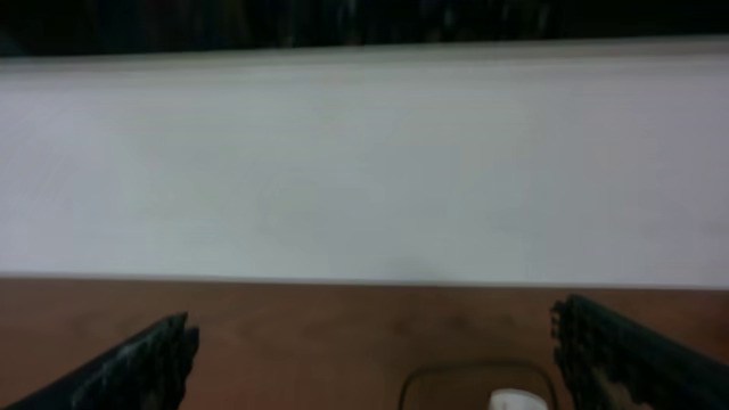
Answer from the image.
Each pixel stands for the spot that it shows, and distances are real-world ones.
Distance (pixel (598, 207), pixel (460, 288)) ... 25 centimetres
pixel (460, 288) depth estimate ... 65 centimetres
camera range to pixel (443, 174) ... 54 centimetres
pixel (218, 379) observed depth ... 52 centimetres
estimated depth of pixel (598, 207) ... 55 centimetres
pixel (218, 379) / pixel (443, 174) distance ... 43 centimetres
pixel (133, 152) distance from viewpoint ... 55 centimetres
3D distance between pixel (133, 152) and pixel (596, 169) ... 68 centimetres
